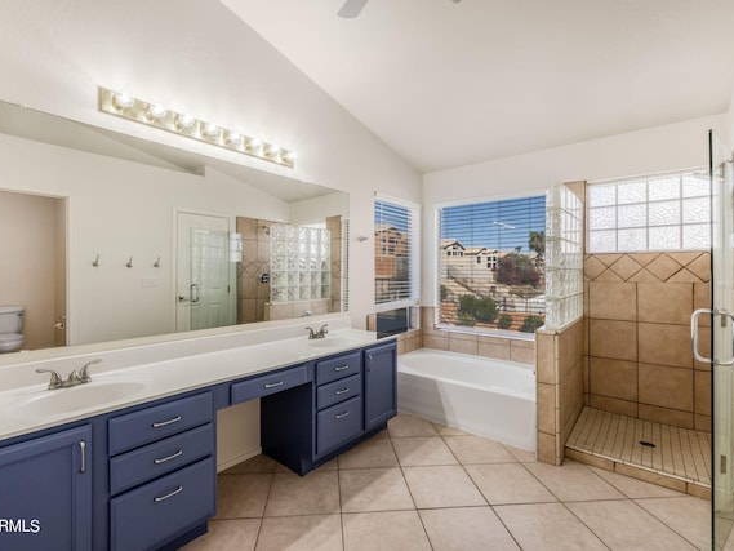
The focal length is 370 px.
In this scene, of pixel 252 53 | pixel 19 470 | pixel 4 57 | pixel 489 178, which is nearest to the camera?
pixel 19 470

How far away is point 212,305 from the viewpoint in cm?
232

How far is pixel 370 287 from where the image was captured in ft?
11.7

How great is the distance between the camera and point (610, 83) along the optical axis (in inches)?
98.1

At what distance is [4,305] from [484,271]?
3.60m

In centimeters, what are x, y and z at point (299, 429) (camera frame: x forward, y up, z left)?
(233, -98, 43)

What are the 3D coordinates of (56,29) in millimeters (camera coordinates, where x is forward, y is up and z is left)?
(1644, 1127, 1423)

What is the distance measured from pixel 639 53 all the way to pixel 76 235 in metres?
3.28

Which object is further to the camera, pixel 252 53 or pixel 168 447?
pixel 252 53

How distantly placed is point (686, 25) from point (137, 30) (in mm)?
2945

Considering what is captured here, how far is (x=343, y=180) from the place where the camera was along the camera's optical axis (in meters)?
3.23

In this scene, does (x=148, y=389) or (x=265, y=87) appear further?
(x=265, y=87)

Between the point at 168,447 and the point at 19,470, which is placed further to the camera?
the point at 168,447

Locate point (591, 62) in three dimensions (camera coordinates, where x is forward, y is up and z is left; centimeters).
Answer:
(232, 133, -141)

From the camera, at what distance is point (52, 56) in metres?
1.64

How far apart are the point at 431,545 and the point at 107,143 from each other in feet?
8.40

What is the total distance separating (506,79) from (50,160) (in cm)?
274

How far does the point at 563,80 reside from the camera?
8.23 feet

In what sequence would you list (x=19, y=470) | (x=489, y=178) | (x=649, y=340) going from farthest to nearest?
1. (x=489, y=178)
2. (x=649, y=340)
3. (x=19, y=470)

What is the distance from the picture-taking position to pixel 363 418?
8.62 ft

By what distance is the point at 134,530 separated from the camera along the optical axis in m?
1.46

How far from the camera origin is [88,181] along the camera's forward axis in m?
1.78

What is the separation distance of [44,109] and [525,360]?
3.85 metres
